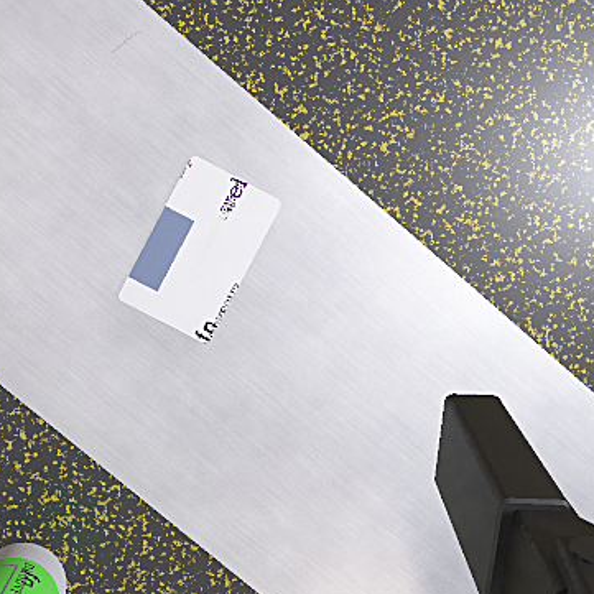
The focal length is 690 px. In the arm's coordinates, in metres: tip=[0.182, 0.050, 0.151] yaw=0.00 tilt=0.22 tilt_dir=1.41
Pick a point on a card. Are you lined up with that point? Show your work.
Card: at (199, 249)
Where the gripper would land: (213, 275)
Error right in the image ≈ -0.008 m
Error up in the image ≈ 0.014 m
Image right, in the arm's axes = (cos(yaw), sin(yaw)) = (cos(0.00), sin(0.00)) = (1.000, 0.000)
Image up, in the arm's axes = (-sin(yaw), cos(yaw)) = (0.000, 1.000)
Move = error right × image right + error up × image up = -0.008 × (1.000, 0.000) + 0.014 × (0.000, 1.000) = (-0.008, 0.014) m
Target = tip + move = (0.182, 0.050) + (-0.008, 0.014) = (0.174, 0.064) m
Length of the move = √((-0.008)² + 0.014²) = 0.016 m
Lined up (within 0.02 m)? 0.016 < 0.02, so yes
